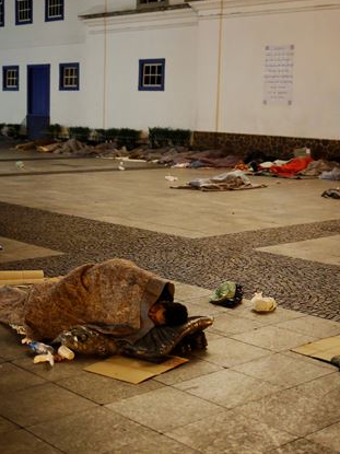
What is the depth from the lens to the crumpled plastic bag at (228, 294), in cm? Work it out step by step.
Opposite edges: (210, 297), (243, 297)
Real size across the view ≈ 26.7 cm
Size in pixels = 243 − 210 = 33 px
Focal length ≈ 750 px
Distance from the camera = focal length × real size / size in pixels = 750 × 26.7 / 33 = 606.8 cm
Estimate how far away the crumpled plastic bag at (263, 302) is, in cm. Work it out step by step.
Opposite edges: (250, 302), (277, 303)
Real size across the view ≈ 21.2 cm
Size in pixels = √((277 − 250)² + (303 − 302)²) = 27 px
Distance from the camera = focal length × real size / size in pixels = 750 × 21.2 / 27 = 588.9 cm
